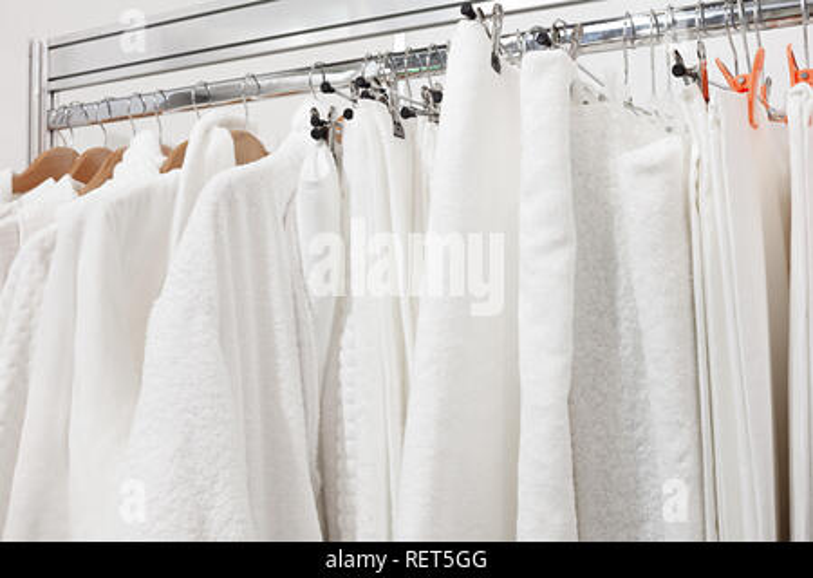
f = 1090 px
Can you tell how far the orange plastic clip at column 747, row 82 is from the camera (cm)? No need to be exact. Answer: 128 cm
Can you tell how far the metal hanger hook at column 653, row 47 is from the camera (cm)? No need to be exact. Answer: 135 cm
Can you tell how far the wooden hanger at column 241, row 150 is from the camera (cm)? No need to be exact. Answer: 149 cm
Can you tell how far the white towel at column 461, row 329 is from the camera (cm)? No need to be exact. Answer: 112 cm
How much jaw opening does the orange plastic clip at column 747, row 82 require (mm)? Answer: 34 mm
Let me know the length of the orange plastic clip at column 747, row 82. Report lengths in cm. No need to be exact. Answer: 9 cm
